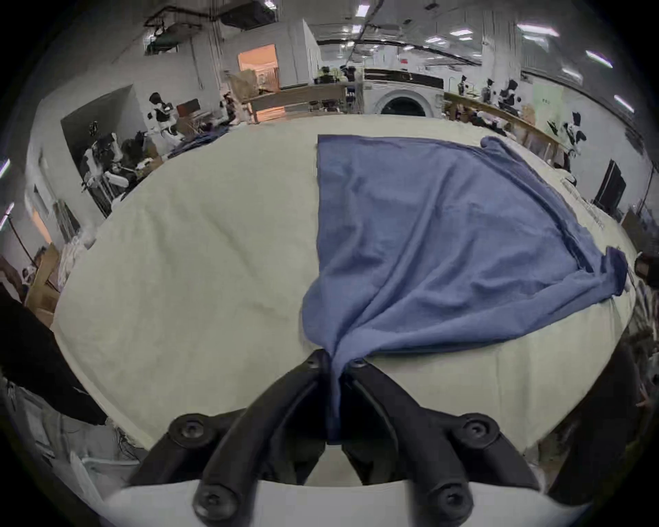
[request] What's the camera depth reading for the spot at pixel column 311, row 189 (cm)? Roughly is fine.
[reply] about 26 centimetres
[request] Using depth, how far is the spot at pixel column 311, row 189 from the spot at pixel column 303, row 292 (cm)? Roughly is fine.
[reply] about 16 centimetres
[request] Compare the depth of the spot at pixel column 192, row 215 and the spot at pixel column 354, row 324; which is closer to the camera?
[reply] the spot at pixel column 354, row 324
[request] What's the distance from my viewpoint to the spot at pixel column 416, row 294 (cm)? Roughly is fine.
[reply] about 13 centimetres
[request] I'd like the distance from the camera to the spot at pixel column 490, row 223. Report lengths in cm. Roughly is fine.
[reply] about 19 centimetres
